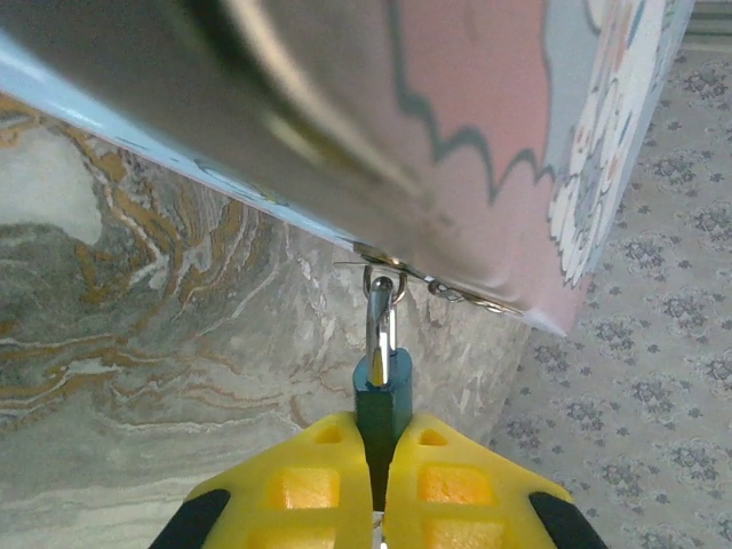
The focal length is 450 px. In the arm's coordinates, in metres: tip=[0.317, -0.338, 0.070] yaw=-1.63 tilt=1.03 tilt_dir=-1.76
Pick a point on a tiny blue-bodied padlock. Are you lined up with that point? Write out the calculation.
Tiny blue-bodied padlock: pixel (381, 394)
Where the gripper would land if lowered vertically: (205, 354)
Gap right in the picture ≈ -0.004 m
Gap up in the picture ≈ 0.020 m (as if seen from straight overhead; perspective puts the point's pixel below the landing spot)
Picture right, in the arm's axes = (cos(yaw), sin(yaw)) = (cos(-1.63), sin(-1.63)) = (-0.059, -0.998)
Picture up, in the arm's axes = (-sin(yaw), cos(yaw)) = (0.998, -0.059)
Move = gap right × picture right + gap up × picture up = -0.004 × (-0.059, -0.998) + 0.020 × (0.998, -0.059) = (0.020, 0.003) m
New position = tip + move = (0.317, -0.338) + (0.020, 0.003) = (0.337, -0.335) m
Distance to move = √(0.020² + 0.003²) = 0.02022 m
Lined up (within 0.02 m)? 0.02022 ≥ 0.02, so no
